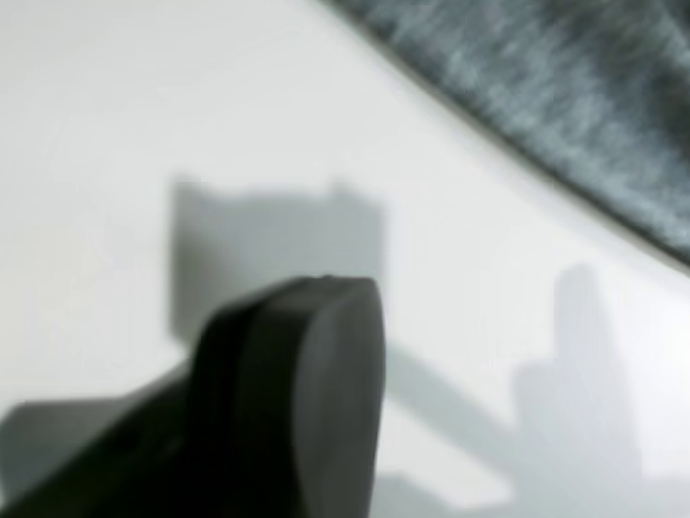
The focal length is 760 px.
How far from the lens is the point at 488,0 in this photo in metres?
0.176

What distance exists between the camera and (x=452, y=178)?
176 millimetres

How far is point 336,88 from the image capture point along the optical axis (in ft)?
0.559

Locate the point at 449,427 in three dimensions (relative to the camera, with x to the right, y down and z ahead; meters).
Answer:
(0.025, 0.040, 0.179)

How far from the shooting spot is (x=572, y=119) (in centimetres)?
18.2

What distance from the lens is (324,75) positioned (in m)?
0.170

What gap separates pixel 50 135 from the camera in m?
0.159

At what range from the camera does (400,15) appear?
0.172 m

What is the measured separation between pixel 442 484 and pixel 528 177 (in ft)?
0.254

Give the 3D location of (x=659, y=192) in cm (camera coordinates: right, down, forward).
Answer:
(8.2, -1.9, 18.9)

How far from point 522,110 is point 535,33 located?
1.9cm

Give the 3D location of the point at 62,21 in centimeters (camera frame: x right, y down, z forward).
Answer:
(-4.8, -4.2, 15.9)

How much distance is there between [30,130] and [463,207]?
3.31 inches

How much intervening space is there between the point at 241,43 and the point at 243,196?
0.030 meters

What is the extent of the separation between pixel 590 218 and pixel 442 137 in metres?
0.044

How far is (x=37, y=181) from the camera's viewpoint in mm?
159

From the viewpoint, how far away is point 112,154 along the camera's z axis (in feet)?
0.529

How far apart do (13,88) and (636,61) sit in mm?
135
